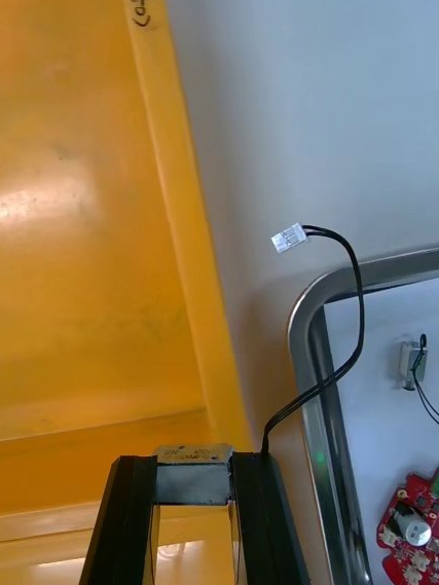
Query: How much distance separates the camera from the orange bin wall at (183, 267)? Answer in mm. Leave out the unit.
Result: 171
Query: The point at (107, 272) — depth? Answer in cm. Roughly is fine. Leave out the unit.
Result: 24
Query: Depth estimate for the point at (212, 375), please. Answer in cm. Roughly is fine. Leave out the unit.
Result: 18
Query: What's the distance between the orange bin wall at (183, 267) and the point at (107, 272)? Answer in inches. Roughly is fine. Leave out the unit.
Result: 3
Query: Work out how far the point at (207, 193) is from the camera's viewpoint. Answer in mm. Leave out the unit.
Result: 231
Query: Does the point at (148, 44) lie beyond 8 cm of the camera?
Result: yep
